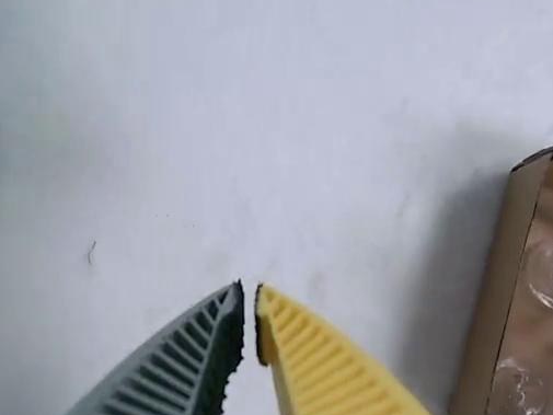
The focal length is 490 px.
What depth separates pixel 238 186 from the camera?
279mm

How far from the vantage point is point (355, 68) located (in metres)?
0.285

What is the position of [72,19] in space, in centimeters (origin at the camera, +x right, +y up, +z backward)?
(-12.1, 11.2, -30.0)

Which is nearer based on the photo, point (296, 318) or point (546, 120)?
point (296, 318)

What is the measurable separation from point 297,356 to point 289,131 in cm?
19.3

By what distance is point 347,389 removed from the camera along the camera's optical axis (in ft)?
0.306

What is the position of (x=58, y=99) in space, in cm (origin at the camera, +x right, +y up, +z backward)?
(-12.7, 6.3, -29.3)

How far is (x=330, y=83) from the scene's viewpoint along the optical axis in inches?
11.20

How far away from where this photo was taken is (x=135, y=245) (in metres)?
0.279

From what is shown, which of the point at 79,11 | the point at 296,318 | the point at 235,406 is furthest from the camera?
the point at 79,11

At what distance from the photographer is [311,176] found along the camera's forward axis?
0.911ft

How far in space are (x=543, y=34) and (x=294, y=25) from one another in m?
0.141

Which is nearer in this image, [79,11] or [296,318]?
[296,318]

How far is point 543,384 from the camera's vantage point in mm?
258

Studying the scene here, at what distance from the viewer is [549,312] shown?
0.263 m

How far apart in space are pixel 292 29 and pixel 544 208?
173mm

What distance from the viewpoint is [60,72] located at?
0.295 m

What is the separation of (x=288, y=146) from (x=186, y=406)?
8.13 inches

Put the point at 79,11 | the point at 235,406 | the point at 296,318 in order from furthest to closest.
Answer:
1. the point at 79,11
2. the point at 235,406
3. the point at 296,318

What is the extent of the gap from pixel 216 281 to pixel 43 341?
0.335 ft

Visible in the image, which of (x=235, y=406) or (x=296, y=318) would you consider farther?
(x=235, y=406)

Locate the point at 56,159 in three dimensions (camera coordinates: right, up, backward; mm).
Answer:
(-127, 28, -289)

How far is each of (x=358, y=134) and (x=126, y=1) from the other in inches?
6.27
